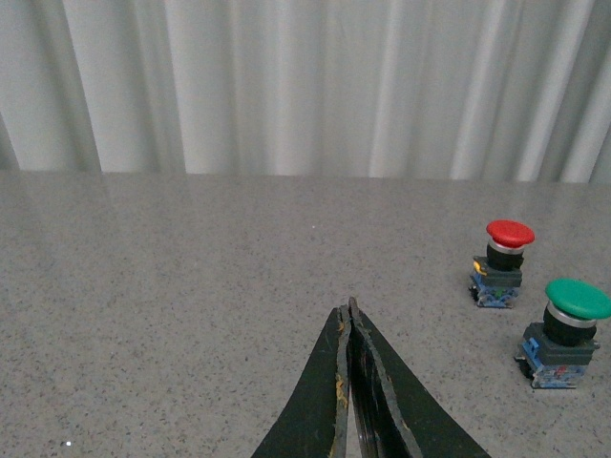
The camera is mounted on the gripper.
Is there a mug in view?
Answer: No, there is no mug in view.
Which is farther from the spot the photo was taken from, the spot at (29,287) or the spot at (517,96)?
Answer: the spot at (517,96)
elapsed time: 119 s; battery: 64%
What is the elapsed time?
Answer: 119 s
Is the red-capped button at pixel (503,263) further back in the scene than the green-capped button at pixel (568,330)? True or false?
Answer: true
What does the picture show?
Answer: A gripper points across a speckled grey surface toward two capped, button-like devices on the right, with a pale curtain-like backdrop behind.
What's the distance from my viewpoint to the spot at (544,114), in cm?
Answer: 59.3 cm
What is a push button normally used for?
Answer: Being pressed to trigger something
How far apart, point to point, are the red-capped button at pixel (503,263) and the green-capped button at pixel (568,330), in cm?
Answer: 9.0 cm
